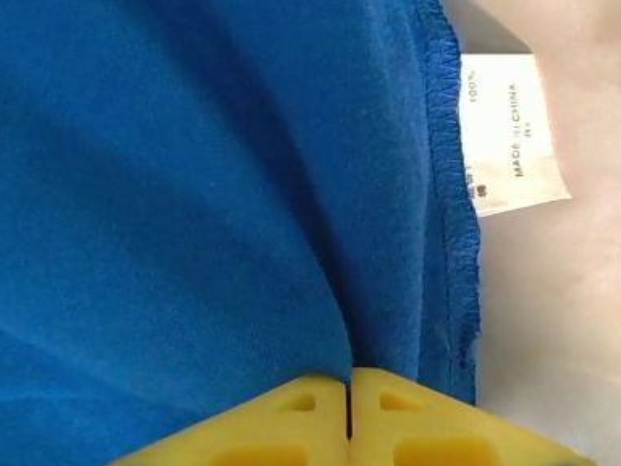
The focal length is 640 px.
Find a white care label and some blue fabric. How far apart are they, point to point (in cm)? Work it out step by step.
White care label: pixel (515, 131), depth ≈ 13.3 cm
Blue fabric: pixel (114, 59), depth ≈ 14.5 cm
Offset across the image ≈ 9.0 cm
Depth offset = 14.5 - 13.3 = 1.2 cm
Total distance = √(offset across the image² + depth offset²) = √(9.0² + 1.2²) = 9.1 cm
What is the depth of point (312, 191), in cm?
12.7
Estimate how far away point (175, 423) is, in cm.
14.5
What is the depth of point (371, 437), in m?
0.070
